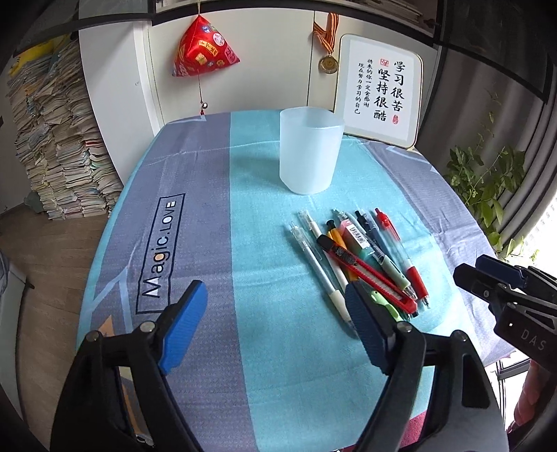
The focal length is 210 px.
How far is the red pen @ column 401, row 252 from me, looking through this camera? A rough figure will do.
About 0.22 m

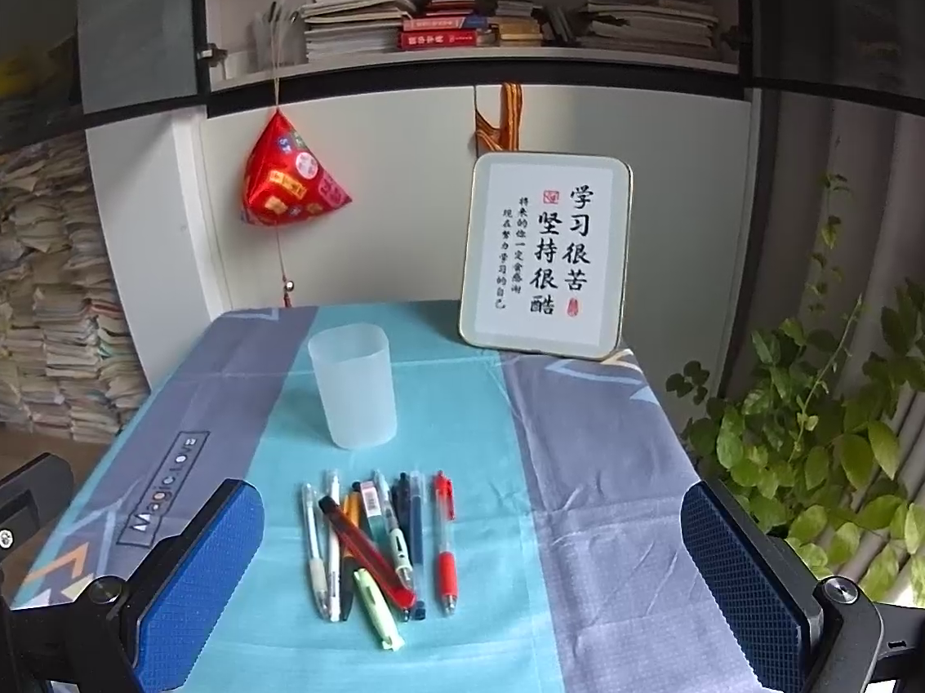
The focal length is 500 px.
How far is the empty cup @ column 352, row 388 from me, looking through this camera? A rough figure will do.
About 0.42 m

